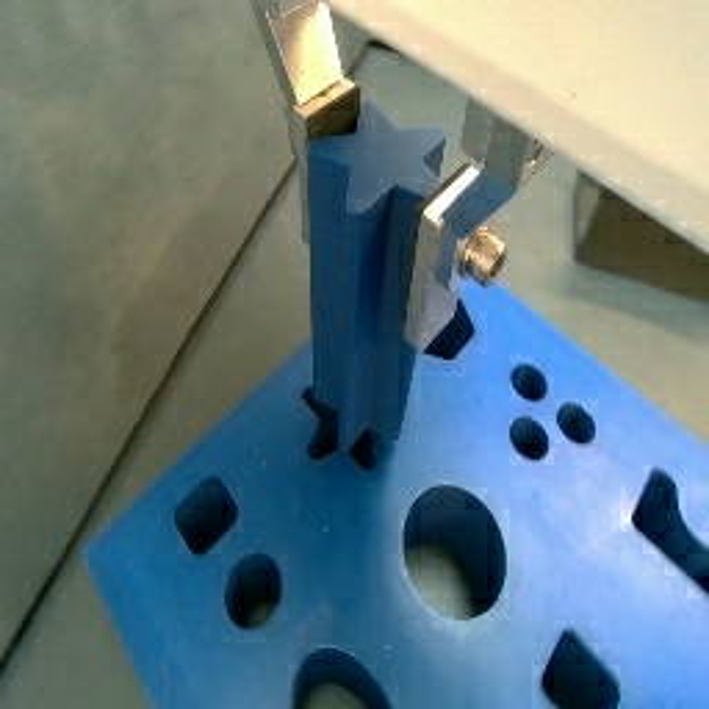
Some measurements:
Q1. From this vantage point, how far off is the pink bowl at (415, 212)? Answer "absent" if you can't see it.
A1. absent

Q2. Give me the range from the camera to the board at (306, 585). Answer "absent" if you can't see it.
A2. 0.172 m

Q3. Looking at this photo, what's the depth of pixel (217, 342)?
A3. 0.296 m

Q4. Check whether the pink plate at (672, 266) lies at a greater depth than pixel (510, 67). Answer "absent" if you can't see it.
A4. absent

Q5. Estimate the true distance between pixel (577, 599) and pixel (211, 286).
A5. 0.261 m

